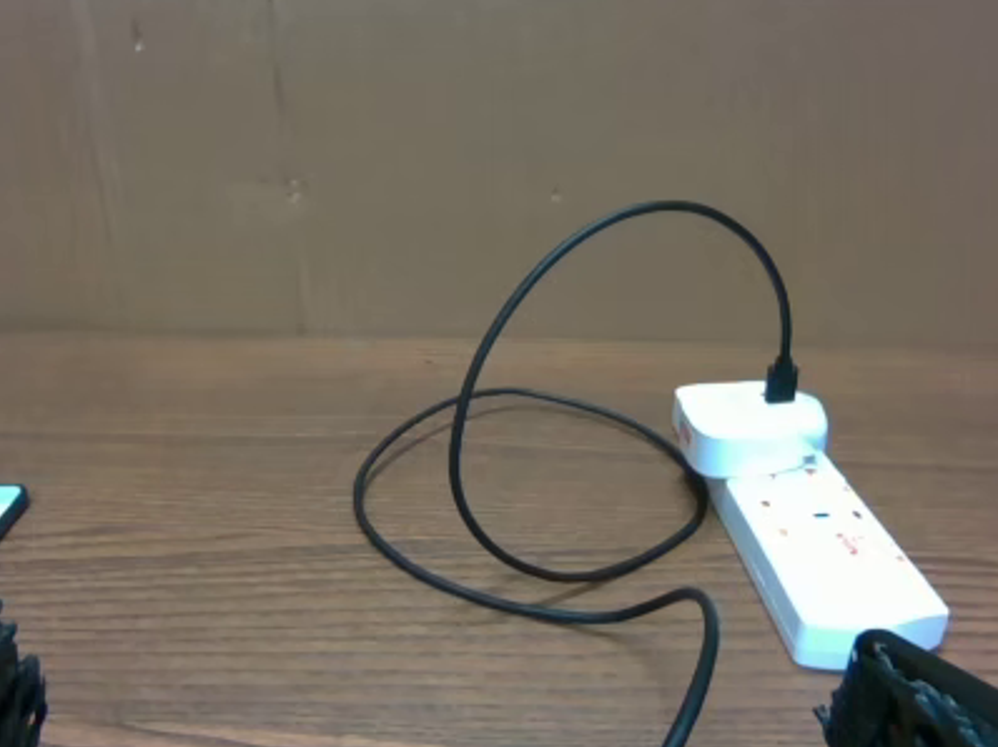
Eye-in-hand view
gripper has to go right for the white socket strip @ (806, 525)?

yes

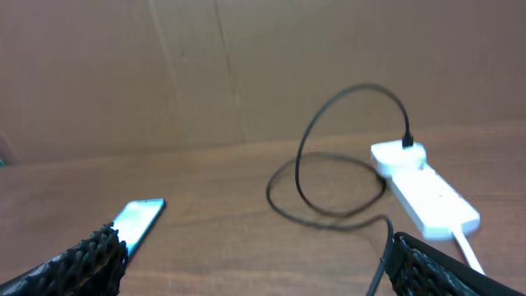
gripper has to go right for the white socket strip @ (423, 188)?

yes

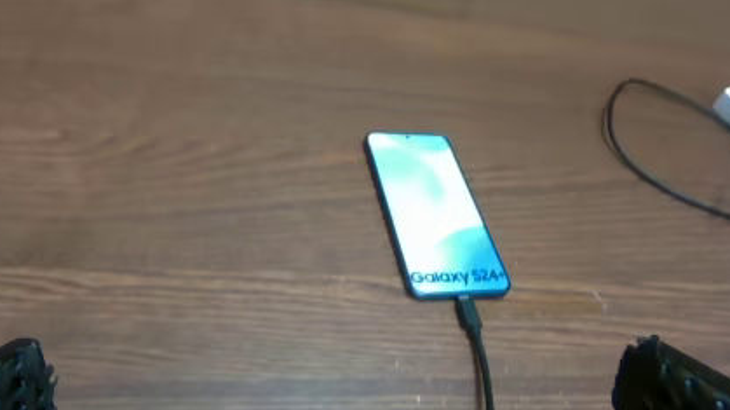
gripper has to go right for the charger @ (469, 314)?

yes

